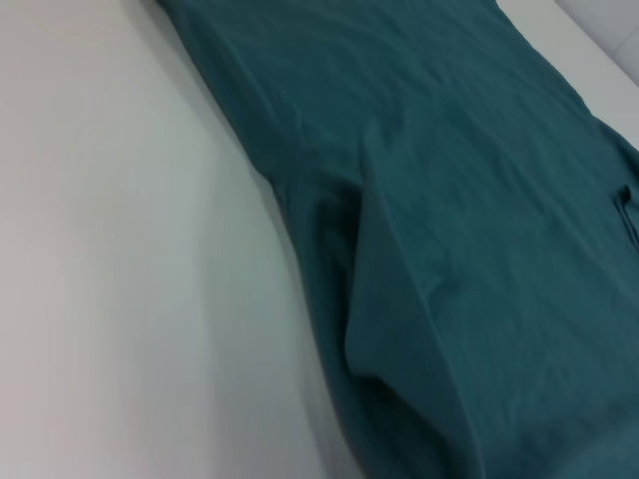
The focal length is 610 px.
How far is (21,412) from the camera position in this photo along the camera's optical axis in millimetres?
178

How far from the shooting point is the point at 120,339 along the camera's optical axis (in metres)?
0.204

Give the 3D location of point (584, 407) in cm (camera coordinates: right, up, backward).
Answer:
(12.7, -7.7, -28.8)

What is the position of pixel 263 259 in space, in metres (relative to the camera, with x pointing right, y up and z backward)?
(-0.022, -0.007, -0.260)

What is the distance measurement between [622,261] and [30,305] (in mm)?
375

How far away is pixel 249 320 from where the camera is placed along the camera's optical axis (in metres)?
0.234

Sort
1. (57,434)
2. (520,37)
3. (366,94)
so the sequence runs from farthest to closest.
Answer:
(520,37) → (366,94) → (57,434)

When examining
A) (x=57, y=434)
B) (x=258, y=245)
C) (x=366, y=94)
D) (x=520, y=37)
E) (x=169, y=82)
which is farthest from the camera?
(x=520, y=37)

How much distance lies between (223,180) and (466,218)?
150mm

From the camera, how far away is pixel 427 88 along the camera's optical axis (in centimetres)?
47.5

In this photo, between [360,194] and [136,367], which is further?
[360,194]

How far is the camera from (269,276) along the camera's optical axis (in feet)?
0.835

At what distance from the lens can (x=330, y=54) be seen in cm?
43.8

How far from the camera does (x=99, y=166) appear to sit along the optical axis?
0.262 m

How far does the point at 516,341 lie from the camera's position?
0.972ft

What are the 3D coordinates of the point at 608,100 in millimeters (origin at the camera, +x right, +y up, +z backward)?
(378, 184, -788)

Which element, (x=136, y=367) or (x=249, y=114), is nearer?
(x=136, y=367)

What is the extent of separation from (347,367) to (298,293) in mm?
42

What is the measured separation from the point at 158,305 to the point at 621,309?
28.6cm

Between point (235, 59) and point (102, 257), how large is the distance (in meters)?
0.162

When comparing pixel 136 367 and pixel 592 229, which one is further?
pixel 592 229

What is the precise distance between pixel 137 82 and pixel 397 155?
6.17 inches

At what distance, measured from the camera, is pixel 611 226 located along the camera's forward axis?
0.459 meters
